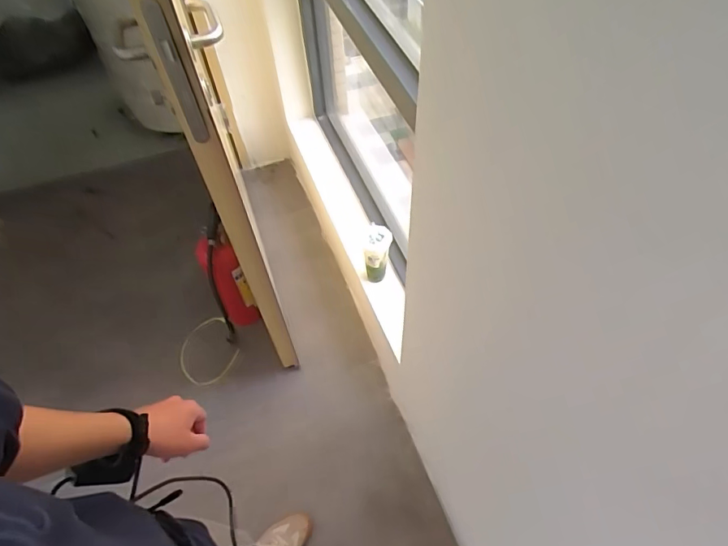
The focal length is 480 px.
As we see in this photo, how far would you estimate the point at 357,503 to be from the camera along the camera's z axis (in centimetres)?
134.1

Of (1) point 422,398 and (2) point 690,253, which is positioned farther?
(1) point 422,398

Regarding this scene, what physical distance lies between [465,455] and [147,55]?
4.690ft

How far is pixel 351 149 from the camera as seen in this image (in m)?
1.838

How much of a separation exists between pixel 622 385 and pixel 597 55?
979mm

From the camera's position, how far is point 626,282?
4.199 feet

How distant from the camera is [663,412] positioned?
1.330m

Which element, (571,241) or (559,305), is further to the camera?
(559,305)

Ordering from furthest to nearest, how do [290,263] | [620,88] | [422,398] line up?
[290,263]
[422,398]
[620,88]

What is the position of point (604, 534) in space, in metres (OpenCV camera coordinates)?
(0.717, 0.782, 1.341)

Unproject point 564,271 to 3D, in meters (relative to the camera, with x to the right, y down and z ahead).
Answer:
(0.576, -0.002, 1.334)

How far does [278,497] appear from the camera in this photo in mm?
1348

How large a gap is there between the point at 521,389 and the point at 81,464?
1276 millimetres

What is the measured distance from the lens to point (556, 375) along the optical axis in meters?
1.467

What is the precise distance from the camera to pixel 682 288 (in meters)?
1.235

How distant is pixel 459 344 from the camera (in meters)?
1.525

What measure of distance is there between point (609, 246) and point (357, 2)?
0.858 meters

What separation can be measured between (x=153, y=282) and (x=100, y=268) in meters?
0.252

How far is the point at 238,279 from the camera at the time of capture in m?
1.494

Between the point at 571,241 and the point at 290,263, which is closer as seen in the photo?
the point at 571,241

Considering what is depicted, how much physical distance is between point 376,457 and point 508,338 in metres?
0.550

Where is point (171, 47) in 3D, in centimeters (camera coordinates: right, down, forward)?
(-27.7, -32.5, 72.9)

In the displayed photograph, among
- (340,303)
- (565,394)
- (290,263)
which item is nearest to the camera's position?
(565,394)
